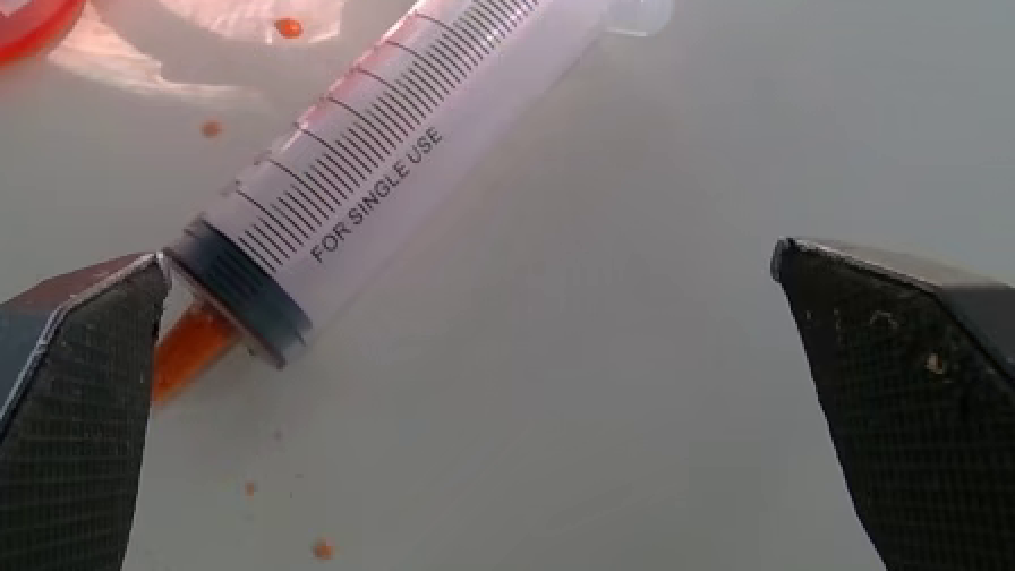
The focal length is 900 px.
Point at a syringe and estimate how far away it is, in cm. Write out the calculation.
Pixel: (311, 220)
Edge pixels: (330, 89), (436, 207)
Span in pixels = √((436 − 330)² + (207 − 89)²) = 159 px
Actual span ≈ 3.6 cm
Distance = focal length × actual span ÷ span in pixels = 900 × 3.6 ÷ 159 = 20.4 cm
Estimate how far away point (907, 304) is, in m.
0.078
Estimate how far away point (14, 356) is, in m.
0.070
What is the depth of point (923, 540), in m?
0.076
